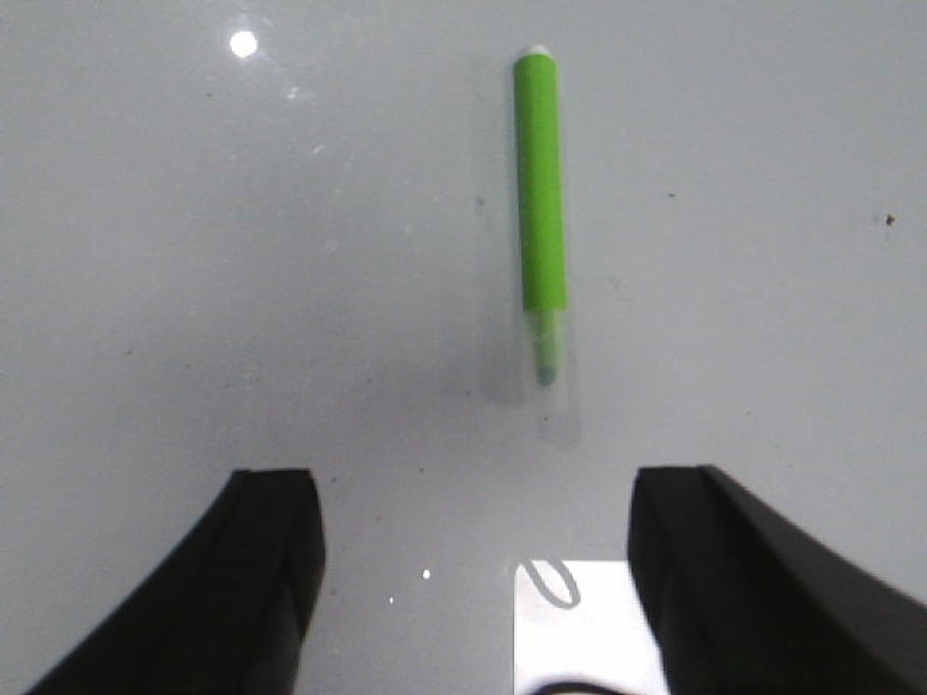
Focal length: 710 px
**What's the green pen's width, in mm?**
16

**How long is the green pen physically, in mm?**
131

